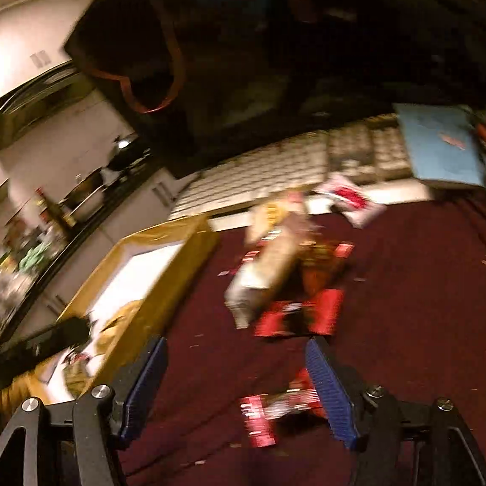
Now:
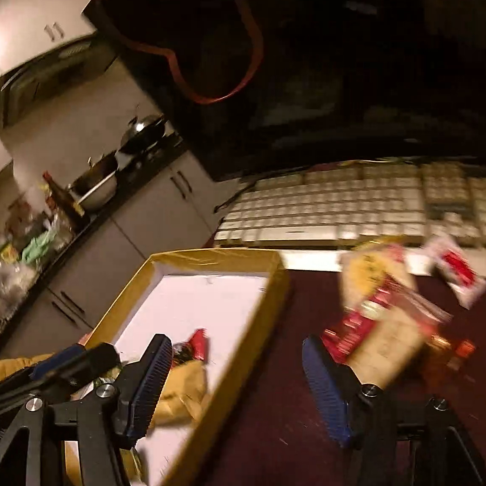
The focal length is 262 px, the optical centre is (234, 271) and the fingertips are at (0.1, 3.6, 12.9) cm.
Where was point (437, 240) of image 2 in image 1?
[331, 181]
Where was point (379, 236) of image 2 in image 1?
[284, 189]
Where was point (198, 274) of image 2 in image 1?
[156, 248]
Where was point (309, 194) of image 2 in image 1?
[238, 173]
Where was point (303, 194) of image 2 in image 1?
[234, 174]
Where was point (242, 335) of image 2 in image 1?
[165, 268]
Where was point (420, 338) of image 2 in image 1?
[294, 246]
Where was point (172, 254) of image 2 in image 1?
[135, 235]
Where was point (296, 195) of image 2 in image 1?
[229, 176]
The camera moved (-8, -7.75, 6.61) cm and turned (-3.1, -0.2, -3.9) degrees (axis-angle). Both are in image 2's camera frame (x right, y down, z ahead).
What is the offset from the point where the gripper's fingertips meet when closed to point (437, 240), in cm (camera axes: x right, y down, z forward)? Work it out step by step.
Same point in image 1: (331, 181)
Lens distortion: too large to triangulate
Depth ≈ 19.7 cm
Right of the camera ≈ 19.8 cm
Down from the camera ≈ -3.1 cm
Offset = (right, down, depth) - fingertips = (19.8, -3.1, 19.7) - (0.1, 3.6, 12.9) = (19.7, -6.7, 6.8) cm
Between the fingers? no
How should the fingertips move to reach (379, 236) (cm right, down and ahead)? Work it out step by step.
Same point in image 1: (284, 189)
Lens distortion: too large to triangulate
Depth ≈ 24.1 cm
Right of the camera ≈ 15.1 cm
Down from the camera ≈ -3.7 cm
Offset = (right, down, depth) - fingertips = (15.1, -3.7, 24.1) - (0.1, 3.6, 12.9) = (15.0, -7.3, 11.2) cm
Between the fingers? no
